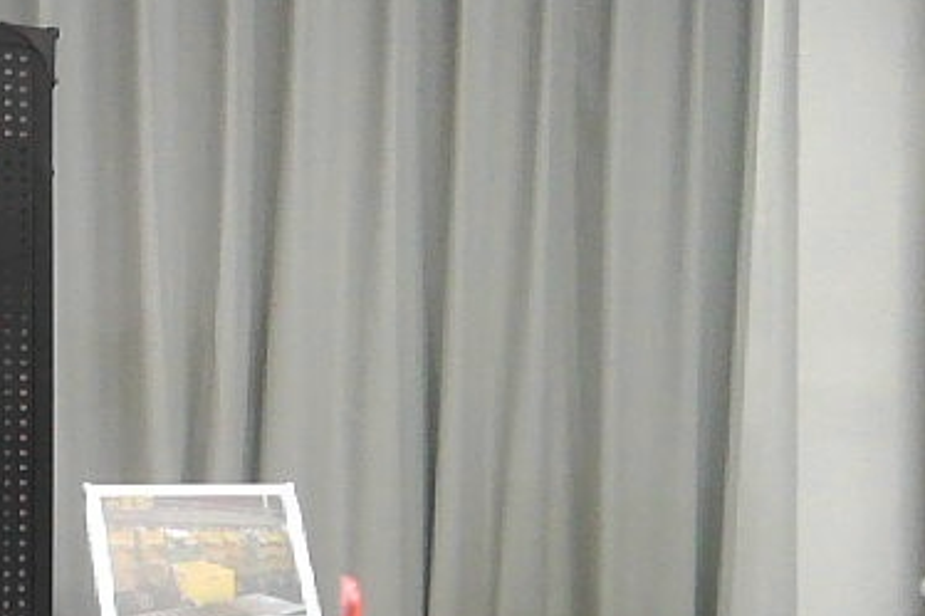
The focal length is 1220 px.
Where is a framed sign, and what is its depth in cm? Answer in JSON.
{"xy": [196, 560], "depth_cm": 158.2}
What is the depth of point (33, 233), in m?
1.289
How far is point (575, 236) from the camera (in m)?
2.369
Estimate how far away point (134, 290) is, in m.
2.001
